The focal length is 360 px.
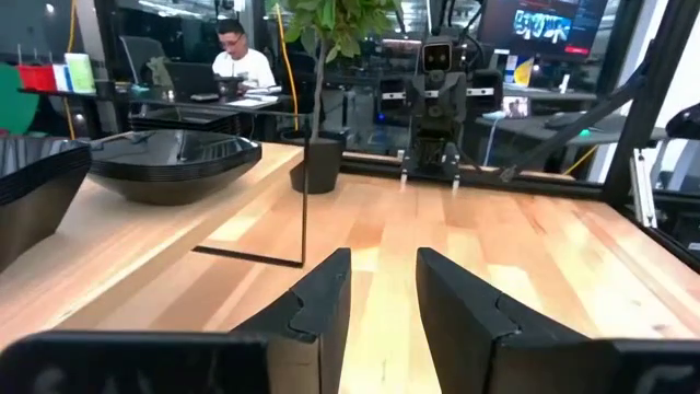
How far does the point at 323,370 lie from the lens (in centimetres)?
6.1

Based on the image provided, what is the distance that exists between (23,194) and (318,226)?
0.402 metres

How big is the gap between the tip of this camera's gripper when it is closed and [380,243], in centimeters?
38.6

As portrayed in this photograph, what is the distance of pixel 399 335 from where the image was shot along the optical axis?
33.2cm

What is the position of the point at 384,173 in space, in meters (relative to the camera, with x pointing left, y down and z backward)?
(-0.069, -0.060, -0.778)

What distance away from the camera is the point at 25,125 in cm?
281.3

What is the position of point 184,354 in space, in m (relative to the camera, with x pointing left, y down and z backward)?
(0.017, 0.015, -0.035)

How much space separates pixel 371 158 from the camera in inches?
31.66

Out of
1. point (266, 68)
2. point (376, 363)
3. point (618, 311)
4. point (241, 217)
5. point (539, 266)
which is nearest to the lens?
point (376, 363)

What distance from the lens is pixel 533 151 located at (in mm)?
713

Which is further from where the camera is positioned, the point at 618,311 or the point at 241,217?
the point at 241,217

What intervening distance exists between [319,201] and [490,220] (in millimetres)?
290

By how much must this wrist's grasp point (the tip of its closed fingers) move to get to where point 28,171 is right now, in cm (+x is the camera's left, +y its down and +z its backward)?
(14.4, -3.1, -3.5)

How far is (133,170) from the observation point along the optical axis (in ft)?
0.620

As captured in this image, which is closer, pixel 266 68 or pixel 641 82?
pixel 641 82

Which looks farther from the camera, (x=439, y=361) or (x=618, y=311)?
(x=618, y=311)

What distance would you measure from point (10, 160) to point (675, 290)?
24.61 inches

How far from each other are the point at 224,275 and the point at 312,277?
1.168 ft

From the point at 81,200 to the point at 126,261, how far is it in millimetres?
89

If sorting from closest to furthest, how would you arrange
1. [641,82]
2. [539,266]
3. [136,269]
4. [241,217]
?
[136,269] < [539,266] < [241,217] < [641,82]

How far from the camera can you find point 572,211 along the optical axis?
2.131 feet

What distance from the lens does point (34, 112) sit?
9.171ft

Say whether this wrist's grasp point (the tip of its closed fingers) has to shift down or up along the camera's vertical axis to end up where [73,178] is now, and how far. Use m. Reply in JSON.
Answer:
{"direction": "up", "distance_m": 0.030}

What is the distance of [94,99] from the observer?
8.463 feet

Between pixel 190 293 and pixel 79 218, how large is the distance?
0.200 m

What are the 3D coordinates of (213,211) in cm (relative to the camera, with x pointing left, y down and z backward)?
(8.1, 0.6, -20.6)

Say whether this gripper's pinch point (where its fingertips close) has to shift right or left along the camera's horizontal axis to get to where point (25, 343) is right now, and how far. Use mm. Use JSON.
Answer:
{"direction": "left", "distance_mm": 42}
